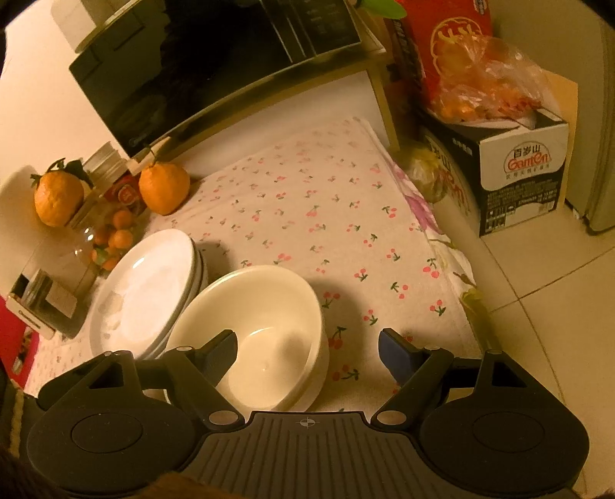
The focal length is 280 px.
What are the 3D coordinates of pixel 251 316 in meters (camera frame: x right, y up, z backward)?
(-0.038, -0.034, -0.188)

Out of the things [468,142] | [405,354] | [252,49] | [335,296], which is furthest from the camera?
[468,142]

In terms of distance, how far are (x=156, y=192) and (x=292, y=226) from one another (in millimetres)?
279

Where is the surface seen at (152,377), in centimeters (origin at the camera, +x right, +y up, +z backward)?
(-5.0, -3.6, -7.7)

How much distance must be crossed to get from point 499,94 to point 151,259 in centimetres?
62.7

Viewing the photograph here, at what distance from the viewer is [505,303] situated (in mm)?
446

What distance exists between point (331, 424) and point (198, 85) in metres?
0.470

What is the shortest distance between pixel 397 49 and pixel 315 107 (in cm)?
30.3

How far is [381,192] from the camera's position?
27.5 cm

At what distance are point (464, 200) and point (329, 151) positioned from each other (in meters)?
0.366

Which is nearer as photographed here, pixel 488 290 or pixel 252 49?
pixel 252 49

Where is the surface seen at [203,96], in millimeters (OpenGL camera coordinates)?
(-164, 265, -374)

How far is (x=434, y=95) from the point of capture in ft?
1.611

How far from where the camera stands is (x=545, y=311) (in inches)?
15.51

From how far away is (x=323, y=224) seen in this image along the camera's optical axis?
0.284m

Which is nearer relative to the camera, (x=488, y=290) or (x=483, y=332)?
(x=483, y=332)

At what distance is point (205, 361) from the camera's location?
97 millimetres

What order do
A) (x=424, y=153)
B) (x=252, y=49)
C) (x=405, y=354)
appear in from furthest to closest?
(x=424, y=153) > (x=252, y=49) > (x=405, y=354)

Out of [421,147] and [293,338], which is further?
[421,147]

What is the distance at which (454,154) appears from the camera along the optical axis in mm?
499

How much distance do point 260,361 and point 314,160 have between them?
29.2 centimetres

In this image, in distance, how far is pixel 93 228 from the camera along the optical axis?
1.278ft

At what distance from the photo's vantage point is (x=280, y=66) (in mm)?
355
